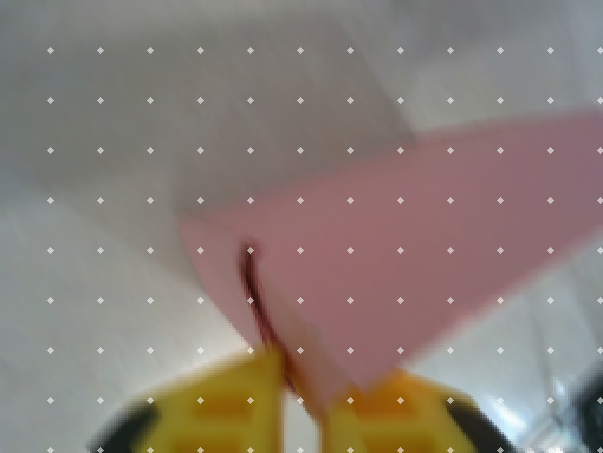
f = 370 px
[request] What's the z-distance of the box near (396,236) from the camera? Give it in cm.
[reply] 9.2 cm.
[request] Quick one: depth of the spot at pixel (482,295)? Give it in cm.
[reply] 7.4 cm.
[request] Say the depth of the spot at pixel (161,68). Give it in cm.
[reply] 16.5 cm.
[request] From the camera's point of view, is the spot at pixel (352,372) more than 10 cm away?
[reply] Nope.
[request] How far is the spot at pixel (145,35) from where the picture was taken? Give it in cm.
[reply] 16.1 cm.
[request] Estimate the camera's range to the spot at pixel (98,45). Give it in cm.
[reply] 15.4 cm.
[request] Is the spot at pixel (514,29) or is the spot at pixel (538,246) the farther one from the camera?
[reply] The spot at pixel (514,29).
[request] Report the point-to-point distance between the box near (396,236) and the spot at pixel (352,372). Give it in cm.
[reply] 3.9 cm.
